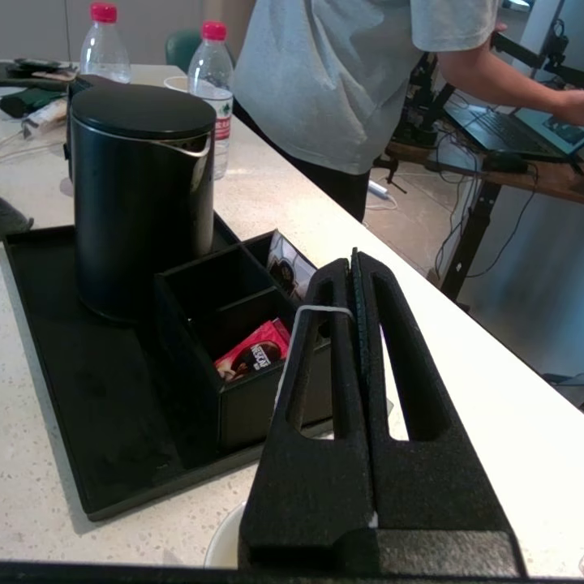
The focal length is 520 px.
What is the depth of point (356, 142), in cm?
98.2
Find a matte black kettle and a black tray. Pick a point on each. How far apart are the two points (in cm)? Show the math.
Matte black kettle: pixel (139, 124), depth: about 40.7 cm
Black tray: pixel (139, 431), depth: about 39.7 cm
Offset across the image: about 23.7 cm
Depth offset = 40.7 - 39.7 = 1.0 cm
Total distance = sqrt(offset across the image^2 + depth offset^2) = sqrt(23.7^2 + 1.0^2) = 23.7 cm
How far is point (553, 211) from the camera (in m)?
1.53
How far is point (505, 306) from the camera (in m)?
1.72
